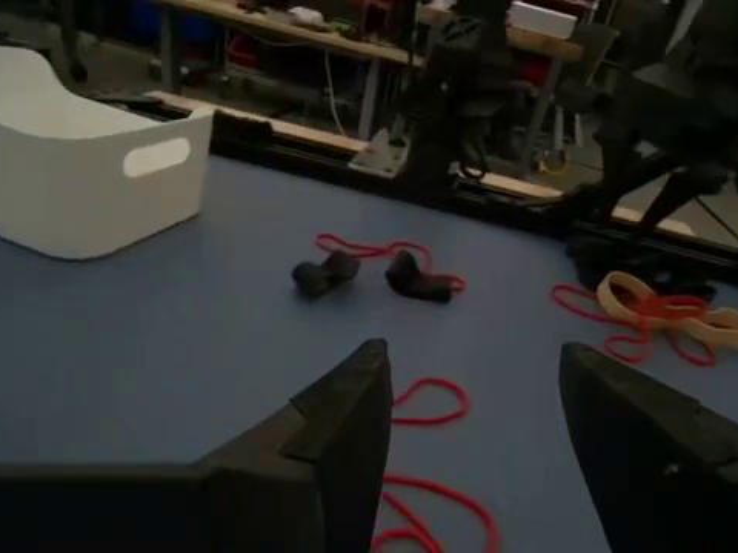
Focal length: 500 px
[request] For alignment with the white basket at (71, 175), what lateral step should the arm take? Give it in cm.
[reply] left 21.6 centimetres
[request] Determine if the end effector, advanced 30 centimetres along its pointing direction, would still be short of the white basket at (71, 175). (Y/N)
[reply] N
